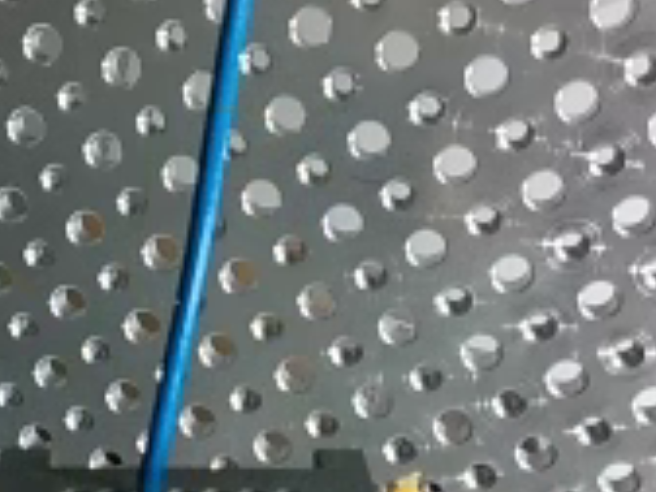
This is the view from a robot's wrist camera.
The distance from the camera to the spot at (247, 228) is 0.28 meters.
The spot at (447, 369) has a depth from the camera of 0.29 meters.
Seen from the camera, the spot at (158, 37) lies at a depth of 0.27 meters.
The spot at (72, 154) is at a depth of 0.28 meters.
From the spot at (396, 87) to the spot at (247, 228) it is 0.05 meters.
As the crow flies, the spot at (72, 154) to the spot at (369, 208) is 0.07 meters.
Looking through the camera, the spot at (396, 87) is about 0.27 meters away.
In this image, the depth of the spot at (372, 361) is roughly 0.29 meters.
